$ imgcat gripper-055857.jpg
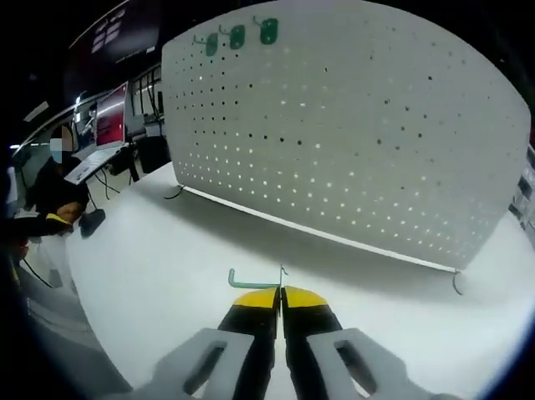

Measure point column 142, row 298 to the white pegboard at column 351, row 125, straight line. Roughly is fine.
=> Close to 37 centimeters.
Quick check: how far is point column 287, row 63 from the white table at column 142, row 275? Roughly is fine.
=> Just about 37 centimeters.
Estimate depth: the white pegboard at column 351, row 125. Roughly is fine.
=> I'd estimate 18 centimeters.
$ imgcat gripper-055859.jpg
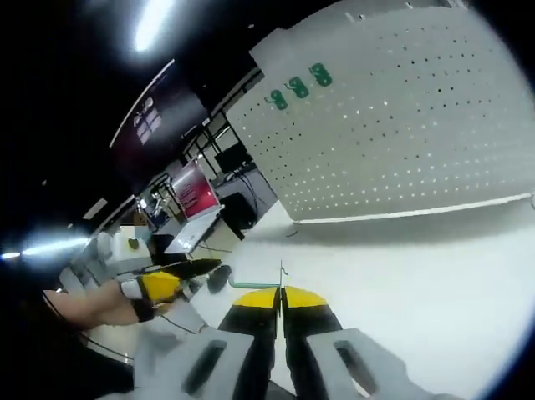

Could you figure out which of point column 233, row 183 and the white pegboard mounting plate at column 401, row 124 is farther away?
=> Farther: point column 233, row 183
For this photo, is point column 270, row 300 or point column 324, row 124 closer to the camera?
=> Point column 270, row 300 is in front.
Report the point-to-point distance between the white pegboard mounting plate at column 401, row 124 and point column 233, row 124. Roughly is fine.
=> I'd say 38 centimeters.
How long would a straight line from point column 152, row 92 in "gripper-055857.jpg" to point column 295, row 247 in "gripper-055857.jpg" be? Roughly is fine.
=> It's about 586 centimeters.
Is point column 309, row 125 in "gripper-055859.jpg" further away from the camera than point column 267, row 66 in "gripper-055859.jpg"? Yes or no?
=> no
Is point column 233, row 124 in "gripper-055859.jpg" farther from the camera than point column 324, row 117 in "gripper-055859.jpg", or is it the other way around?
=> The farther one is point column 233, row 124 in "gripper-055859.jpg".
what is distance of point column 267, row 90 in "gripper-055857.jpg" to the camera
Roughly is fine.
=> Roughly 20 centimeters.
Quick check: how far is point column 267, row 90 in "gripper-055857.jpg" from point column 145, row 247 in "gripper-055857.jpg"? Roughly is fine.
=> Close to 33 centimeters.
